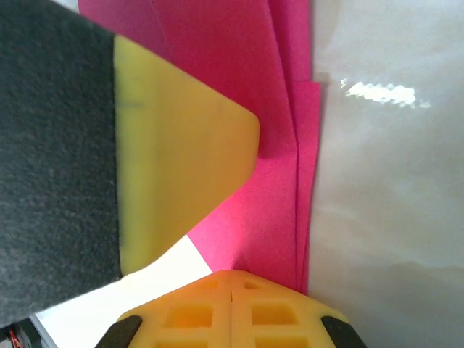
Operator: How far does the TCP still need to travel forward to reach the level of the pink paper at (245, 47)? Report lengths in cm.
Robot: 0.9
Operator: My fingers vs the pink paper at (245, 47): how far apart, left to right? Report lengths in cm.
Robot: 0.3 right
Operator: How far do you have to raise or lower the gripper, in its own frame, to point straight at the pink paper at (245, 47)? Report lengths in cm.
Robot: 7.1 up
